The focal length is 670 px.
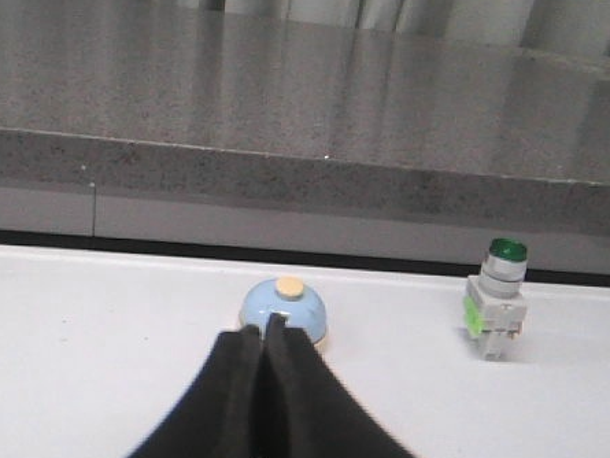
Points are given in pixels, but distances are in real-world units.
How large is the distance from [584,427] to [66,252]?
382 mm

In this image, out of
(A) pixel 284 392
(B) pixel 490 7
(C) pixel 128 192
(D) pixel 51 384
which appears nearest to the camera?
(A) pixel 284 392

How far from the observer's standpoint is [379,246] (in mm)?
570

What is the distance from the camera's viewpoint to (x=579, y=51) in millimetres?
1239

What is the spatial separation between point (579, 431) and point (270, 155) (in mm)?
274

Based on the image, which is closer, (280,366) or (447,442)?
(280,366)

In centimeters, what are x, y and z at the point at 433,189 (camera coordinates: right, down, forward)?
(10.1, -3.1, 53.7)

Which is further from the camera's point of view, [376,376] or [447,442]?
[376,376]

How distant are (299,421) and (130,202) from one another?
457 millimetres

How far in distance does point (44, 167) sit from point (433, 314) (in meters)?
0.314

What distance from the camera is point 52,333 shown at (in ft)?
1.398

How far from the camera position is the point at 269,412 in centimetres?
10.5

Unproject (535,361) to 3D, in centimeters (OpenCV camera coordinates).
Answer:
(16.2, 9.3, 49.3)

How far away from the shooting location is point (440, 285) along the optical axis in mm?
569

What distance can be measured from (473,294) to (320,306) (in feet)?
0.367

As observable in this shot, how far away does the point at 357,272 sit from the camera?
566mm

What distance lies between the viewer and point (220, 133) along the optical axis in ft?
1.746

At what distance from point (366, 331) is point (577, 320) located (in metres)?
0.182

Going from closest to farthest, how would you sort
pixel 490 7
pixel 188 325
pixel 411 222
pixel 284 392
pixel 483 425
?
pixel 284 392 < pixel 483 425 < pixel 188 325 < pixel 411 222 < pixel 490 7

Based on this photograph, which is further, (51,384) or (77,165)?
(77,165)

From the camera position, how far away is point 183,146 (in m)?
0.494

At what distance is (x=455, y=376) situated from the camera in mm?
461

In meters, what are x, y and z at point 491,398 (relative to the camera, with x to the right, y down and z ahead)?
(0.119, 0.109, 0.446)
